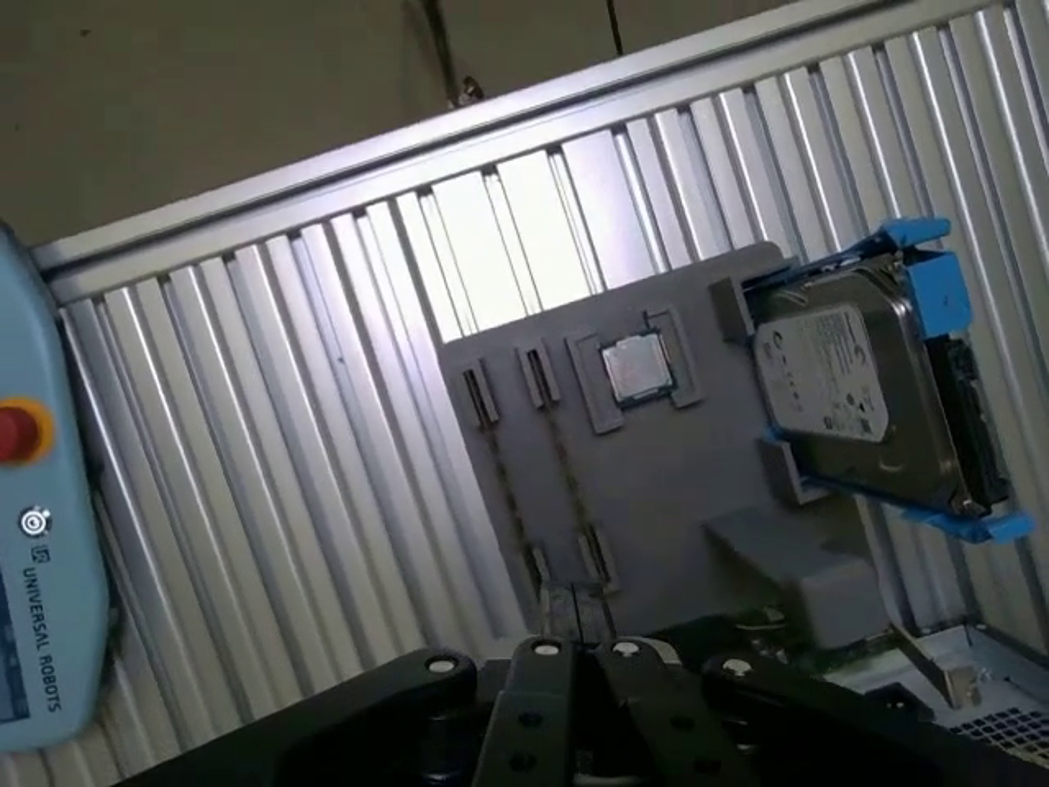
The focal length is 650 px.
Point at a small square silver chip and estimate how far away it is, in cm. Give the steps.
Pixel: (635, 361)
Edge pixels: (628, 337), (647, 398)
Apparent span = √((647 - 628)² + (398 - 337)²) = 64 px
Physical span ≈ 3.5 cm
Distance = focal length · physical span / apparent span = 650 · 3.5 / 64 = 35.5 cm
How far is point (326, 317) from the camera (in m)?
0.376
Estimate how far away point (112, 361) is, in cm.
37.3
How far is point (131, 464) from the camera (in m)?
0.377
